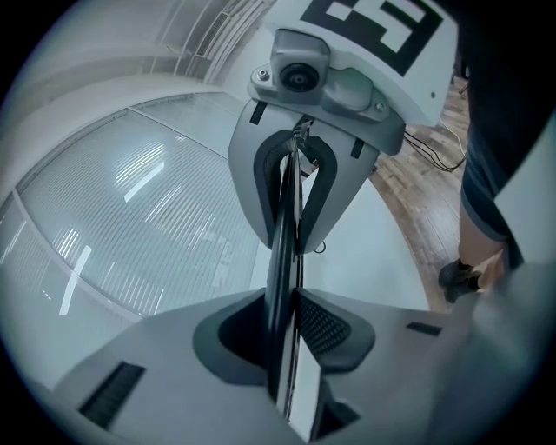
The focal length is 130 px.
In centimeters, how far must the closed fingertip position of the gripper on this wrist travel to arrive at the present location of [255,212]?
6.7

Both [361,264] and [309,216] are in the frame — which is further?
[361,264]

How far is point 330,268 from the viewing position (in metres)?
0.292

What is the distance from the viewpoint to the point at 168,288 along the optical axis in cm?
38.7

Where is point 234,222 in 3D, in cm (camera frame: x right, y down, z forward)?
(-23.9, 0.0, 70.2)

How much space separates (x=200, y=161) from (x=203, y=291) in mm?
756

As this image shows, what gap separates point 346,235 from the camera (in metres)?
0.298

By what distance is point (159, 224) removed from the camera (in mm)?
456

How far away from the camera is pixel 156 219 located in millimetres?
454

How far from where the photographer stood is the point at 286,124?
71 mm

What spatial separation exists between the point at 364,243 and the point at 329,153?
0.246 meters

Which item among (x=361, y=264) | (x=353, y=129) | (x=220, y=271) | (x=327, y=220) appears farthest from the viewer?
(x=220, y=271)

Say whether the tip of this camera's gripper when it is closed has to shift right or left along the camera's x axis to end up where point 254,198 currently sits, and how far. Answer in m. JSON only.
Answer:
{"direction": "left", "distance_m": 0.026}

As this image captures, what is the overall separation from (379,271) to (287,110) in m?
0.273

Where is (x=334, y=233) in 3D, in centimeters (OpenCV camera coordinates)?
(14.9, 3.0, 32.8)

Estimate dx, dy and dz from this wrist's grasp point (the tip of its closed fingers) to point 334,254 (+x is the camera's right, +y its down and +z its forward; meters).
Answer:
(0.129, 0.026, 0.194)

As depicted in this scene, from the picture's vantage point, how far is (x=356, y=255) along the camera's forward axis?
0.253m

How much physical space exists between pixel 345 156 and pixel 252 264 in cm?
65.3

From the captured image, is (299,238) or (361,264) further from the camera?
(361,264)

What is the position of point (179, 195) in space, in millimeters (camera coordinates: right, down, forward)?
(-499, -132, 564)

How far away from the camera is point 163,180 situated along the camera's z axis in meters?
0.535

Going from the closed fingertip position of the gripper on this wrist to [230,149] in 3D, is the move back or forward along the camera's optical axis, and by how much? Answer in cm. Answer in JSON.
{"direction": "back", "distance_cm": 2.6}

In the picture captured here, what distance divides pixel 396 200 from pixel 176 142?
1668 mm

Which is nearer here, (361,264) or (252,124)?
(252,124)

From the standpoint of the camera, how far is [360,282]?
0.715 feet

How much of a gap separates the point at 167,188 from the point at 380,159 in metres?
1.791

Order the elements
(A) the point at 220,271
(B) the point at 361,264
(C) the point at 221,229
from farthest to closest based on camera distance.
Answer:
1. (C) the point at 221,229
2. (A) the point at 220,271
3. (B) the point at 361,264
